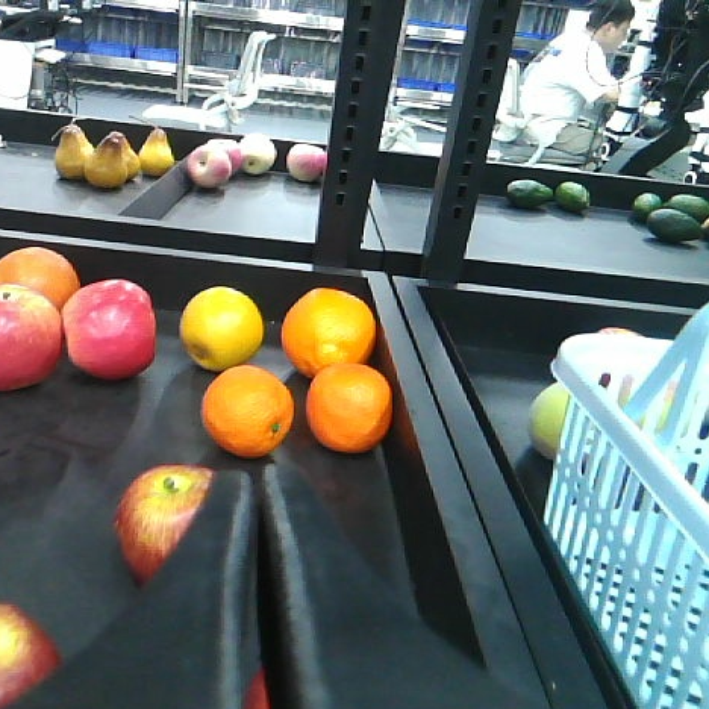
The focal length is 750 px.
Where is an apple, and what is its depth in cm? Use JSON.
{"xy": [6, 326], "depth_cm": 63.9}
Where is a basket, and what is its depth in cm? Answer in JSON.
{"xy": [653, 499], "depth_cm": 37.9}
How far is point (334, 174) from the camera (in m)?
0.855
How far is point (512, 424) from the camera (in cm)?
72.5
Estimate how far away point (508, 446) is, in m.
0.687
